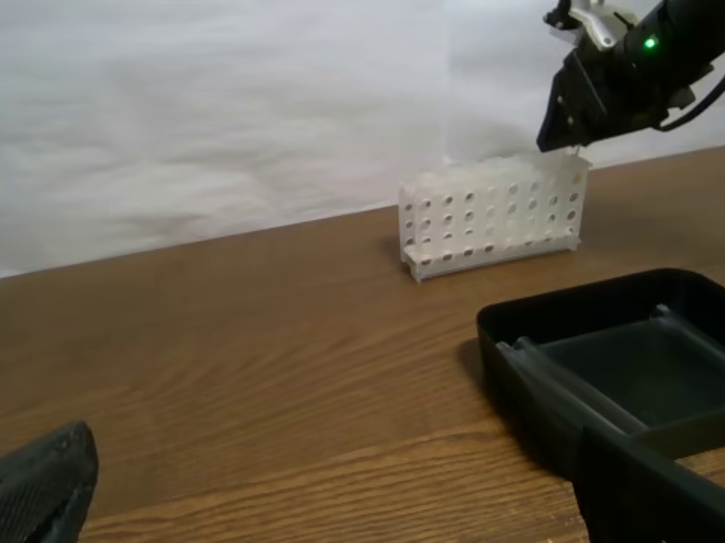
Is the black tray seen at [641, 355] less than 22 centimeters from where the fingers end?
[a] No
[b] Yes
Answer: a
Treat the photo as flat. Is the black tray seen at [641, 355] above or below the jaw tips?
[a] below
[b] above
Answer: b
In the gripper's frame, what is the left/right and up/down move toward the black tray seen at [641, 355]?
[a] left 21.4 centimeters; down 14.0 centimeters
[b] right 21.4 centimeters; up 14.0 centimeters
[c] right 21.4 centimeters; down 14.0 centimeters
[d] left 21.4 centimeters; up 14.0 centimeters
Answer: c
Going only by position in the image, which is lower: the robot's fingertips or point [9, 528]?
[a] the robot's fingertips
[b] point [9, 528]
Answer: b
